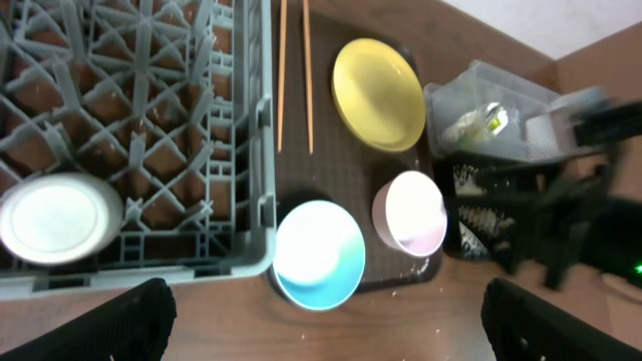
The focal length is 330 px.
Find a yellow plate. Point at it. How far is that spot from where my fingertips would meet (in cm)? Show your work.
Where the fingertips would meet: pixel (320, 296), depth ≈ 9.5 cm
Yellow plate: pixel (379, 103), depth ≈ 52.1 cm
Ahead = object depth − fingertip depth = 52.1 − 9.5 = 42.6 cm
Right of the fingertips ≈ 9.1 cm
Down from the fingertips ≈ -15.7 cm
Straight-line distance = √(ahead² + right² + down²) = √(42.6² + 9.1² + (-15.7)²) = 46.3 cm
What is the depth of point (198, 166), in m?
0.346
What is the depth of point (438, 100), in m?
0.590
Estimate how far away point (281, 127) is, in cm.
42.1
